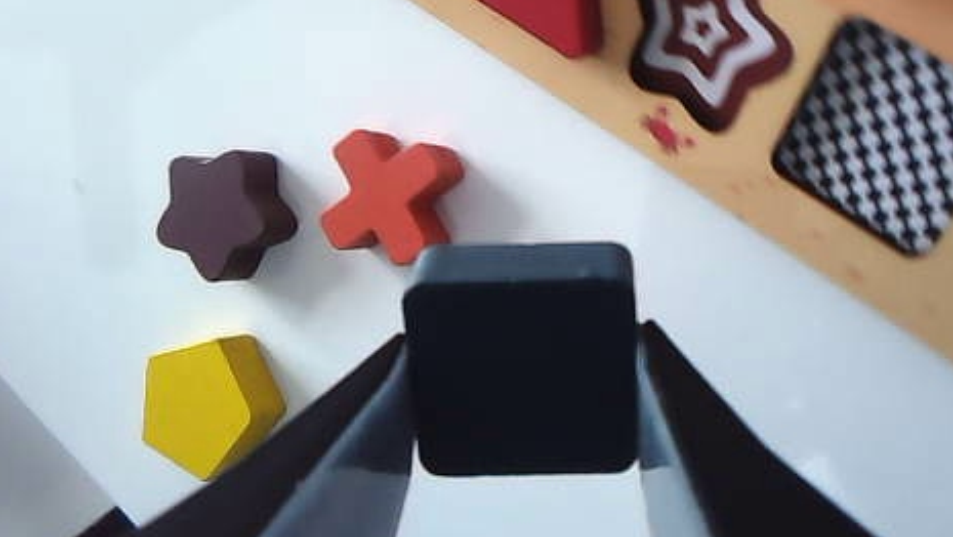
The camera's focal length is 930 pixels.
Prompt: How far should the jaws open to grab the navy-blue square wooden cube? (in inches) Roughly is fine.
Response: 1 inch.

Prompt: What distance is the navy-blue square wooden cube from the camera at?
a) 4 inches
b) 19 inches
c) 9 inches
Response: a)

